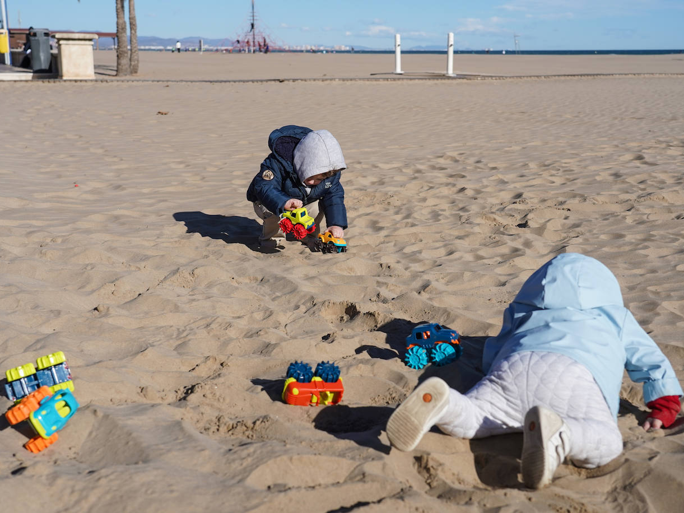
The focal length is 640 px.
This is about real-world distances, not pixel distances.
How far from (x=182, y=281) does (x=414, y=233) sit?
72.8 inches

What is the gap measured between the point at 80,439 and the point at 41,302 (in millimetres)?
1352

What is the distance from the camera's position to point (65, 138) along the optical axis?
28.8 ft

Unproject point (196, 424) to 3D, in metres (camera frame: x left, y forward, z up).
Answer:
(0.52, 2.29, -0.60)

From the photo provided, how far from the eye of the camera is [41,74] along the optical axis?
19.4 m

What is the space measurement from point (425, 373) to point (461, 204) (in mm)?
3067

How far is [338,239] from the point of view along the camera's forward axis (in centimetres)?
435

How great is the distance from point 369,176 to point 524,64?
3220 centimetres

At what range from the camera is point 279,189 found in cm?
435

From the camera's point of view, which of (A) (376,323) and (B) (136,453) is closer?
(B) (136,453)

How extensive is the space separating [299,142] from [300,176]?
24cm

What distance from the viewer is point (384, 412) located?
2.46m

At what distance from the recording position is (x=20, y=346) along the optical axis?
109 inches

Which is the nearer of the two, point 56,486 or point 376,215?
point 56,486

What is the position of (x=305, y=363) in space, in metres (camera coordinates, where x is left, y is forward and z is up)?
(0.15, 2.68, -0.45)

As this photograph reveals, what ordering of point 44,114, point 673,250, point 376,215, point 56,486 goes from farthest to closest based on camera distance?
point 44,114
point 376,215
point 673,250
point 56,486

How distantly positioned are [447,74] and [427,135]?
14441 millimetres

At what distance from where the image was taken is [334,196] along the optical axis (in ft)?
14.8

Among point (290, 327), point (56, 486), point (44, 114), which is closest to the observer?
point (56, 486)

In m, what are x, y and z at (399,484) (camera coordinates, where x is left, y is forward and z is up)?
(-0.18, 1.95, -0.70)

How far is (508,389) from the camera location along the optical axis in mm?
2231

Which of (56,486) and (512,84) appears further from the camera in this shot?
(512,84)

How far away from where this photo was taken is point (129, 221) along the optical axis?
5.04 meters
